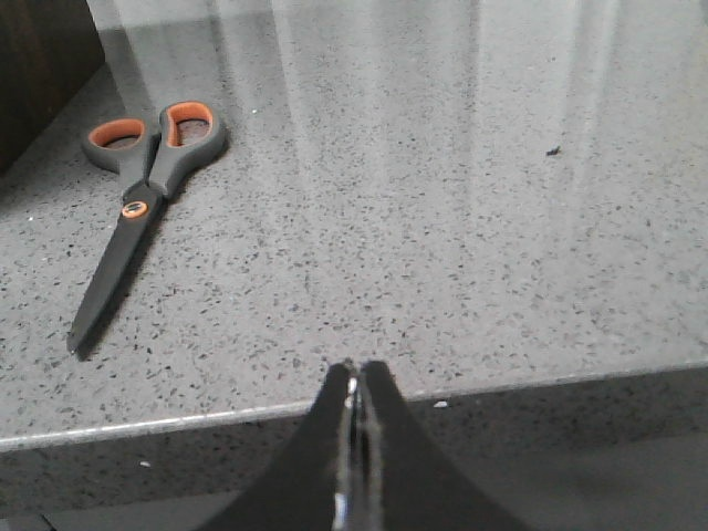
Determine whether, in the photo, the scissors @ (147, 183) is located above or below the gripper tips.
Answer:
Above.
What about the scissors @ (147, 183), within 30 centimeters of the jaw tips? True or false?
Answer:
True.
